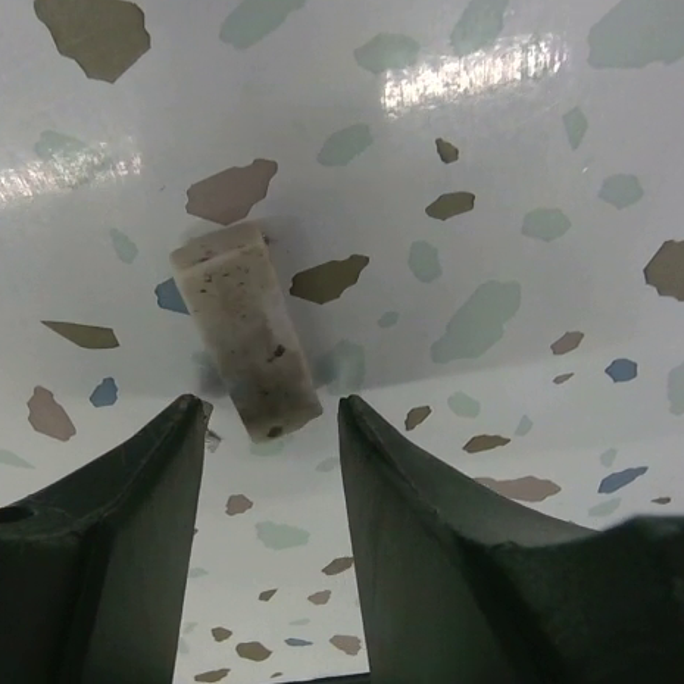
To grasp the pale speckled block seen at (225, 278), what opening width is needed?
It's about 2.0 cm across.
